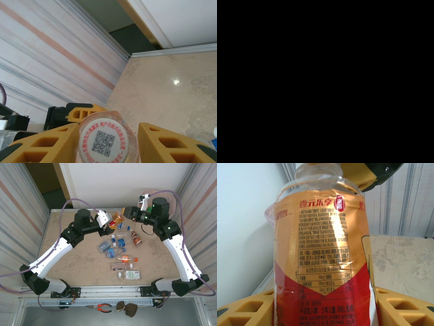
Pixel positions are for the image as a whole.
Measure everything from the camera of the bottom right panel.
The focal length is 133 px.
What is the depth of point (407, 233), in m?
0.675
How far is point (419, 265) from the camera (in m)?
0.490
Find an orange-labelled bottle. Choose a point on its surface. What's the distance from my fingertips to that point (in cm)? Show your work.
Where the fingertips would meet: at (325, 292), depth ≈ 9.4 cm
Orange-labelled bottle: at (325, 264), depth ≈ 5.7 cm
Forward = object depth − fingertip depth = 5.7 − 9.4 = -3.7 cm
Right of the fingertips ≈ 0.0 cm
Down from the fingertips ≈ -2.5 cm
Total distance = √(forward² + right² + down²) = √((-3.7)² + 0.0² + (-2.5)²) = 4.5 cm
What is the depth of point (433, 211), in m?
0.561
